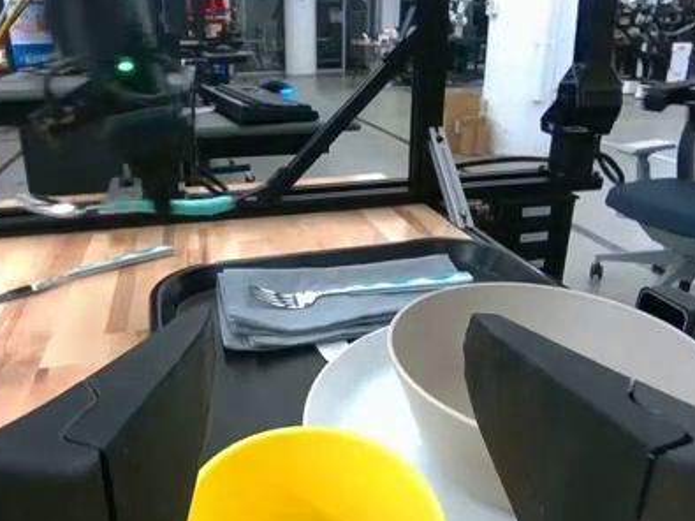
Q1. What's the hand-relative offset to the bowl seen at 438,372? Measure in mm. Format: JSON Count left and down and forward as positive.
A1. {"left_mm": -89, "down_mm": 160, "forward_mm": 227}

